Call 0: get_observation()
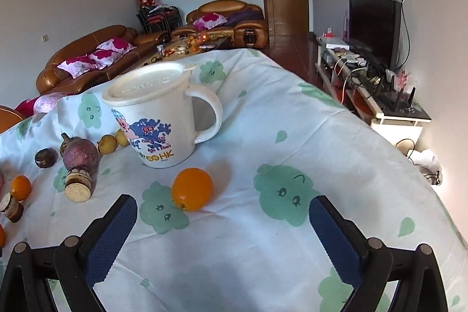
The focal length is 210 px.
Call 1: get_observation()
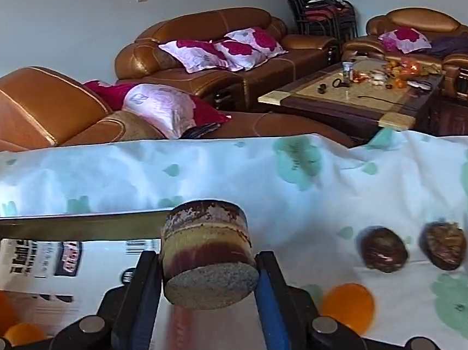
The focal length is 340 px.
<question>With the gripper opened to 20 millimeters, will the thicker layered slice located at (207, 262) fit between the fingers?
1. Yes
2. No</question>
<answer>2.</answer>
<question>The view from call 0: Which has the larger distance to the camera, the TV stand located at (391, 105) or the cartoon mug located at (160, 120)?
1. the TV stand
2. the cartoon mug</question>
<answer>1.</answer>
